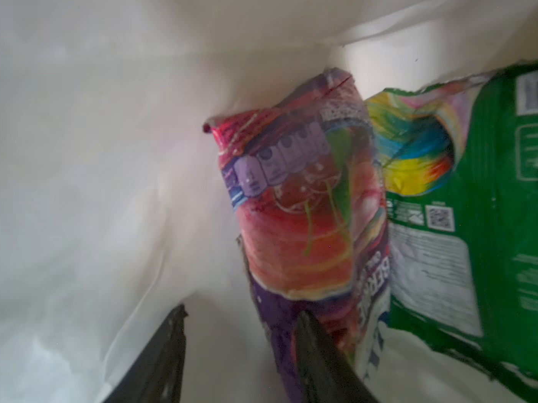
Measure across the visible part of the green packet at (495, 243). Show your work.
Physical span ≈ 15.2 cm
Edges: (495, 72), (495, 378)
Apparent span = 378 − 72 = 306 px
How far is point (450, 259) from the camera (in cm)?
13.2
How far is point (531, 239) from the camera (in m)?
0.106
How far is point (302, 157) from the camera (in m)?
0.087
